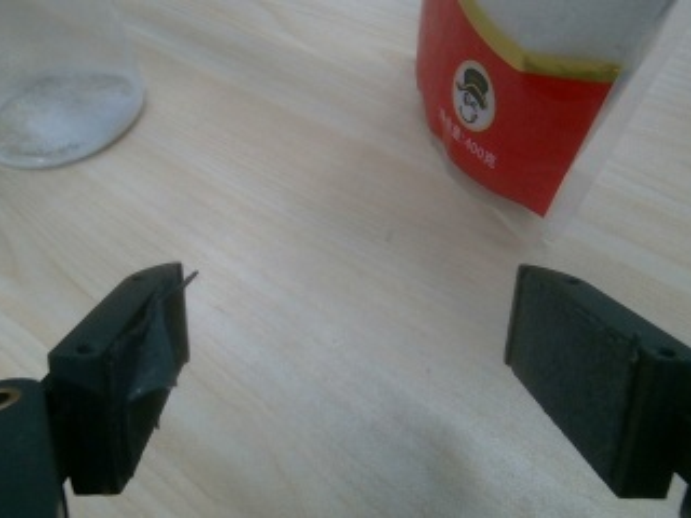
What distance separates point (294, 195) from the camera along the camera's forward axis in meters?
0.183

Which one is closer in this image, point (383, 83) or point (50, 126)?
point (50, 126)

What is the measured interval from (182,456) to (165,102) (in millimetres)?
162

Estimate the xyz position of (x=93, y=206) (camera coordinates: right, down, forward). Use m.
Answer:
(-0.100, -0.021, 0.177)

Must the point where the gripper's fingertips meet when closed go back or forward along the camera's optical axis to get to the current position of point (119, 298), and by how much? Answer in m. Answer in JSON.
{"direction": "back", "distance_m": 0.036}

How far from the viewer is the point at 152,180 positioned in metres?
0.186

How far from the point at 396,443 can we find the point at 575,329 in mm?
67

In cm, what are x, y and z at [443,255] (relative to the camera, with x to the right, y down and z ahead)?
(3.4, -0.1, 16.8)

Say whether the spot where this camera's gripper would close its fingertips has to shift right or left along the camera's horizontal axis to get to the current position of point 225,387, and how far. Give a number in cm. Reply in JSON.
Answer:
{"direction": "left", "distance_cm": 3.5}

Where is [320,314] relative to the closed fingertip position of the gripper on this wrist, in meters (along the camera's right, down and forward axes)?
(-0.007, 0.011, 0.041)

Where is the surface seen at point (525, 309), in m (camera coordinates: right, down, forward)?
(0.035, 0.010, 0.095)

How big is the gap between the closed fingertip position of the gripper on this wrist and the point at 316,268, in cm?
5.2

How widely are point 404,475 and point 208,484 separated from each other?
0.052 m

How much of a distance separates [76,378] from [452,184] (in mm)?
156

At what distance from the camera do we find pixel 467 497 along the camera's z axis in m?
0.123

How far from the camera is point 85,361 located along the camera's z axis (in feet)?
0.199

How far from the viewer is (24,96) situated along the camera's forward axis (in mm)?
163

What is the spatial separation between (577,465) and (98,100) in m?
0.208

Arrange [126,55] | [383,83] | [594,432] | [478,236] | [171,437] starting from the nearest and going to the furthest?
[594,432] → [171,437] → [478,236] → [126,55] → [383,83]

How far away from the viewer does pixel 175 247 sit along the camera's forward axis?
0.167m

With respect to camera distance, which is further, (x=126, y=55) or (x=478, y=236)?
(x=126, y=55)

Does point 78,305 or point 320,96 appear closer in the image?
point 78,305

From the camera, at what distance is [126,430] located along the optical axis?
0.066 meters

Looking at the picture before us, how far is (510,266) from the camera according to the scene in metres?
0.167

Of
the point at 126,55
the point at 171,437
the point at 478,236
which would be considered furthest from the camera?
the point at 126,55

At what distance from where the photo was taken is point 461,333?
151 mm
